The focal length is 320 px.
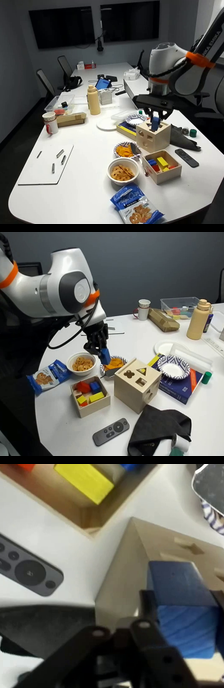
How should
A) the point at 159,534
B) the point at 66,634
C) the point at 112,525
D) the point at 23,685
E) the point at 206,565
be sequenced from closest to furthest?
the point at 23,685 < the point at 206,565 < the point at 159,534 < the point at 112,525 < the point at 66,634

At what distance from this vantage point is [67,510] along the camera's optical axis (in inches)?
13.18

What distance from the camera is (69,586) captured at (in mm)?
437

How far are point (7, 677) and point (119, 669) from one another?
1.486 ft

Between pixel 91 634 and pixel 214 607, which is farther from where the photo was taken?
pixel 214 607

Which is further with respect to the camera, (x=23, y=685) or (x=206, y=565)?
(x=206, y=565)

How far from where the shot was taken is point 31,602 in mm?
445

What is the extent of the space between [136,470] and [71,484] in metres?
0.073

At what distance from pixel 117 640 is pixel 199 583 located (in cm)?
7.0

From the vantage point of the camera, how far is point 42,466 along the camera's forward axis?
1.112 ft

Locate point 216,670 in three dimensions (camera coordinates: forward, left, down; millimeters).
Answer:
(363, -121, 109)

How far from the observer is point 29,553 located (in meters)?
0.401

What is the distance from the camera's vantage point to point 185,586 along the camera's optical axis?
0.169m

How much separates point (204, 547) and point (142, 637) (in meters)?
0.307

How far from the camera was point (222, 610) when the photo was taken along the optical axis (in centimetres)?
14.2

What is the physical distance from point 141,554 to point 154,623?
19.9 cm

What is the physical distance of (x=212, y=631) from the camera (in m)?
0.154

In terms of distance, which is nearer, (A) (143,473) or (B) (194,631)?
(B) (194,631)

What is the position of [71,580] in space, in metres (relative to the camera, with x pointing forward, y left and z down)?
(0.432, 0.055, 0.006)

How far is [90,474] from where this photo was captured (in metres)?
0.328

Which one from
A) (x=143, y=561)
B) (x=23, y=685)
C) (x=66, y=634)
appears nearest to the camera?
(x=23, y=685)

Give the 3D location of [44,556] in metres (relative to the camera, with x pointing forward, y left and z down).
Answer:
(0.409, 0.086, -0.025)
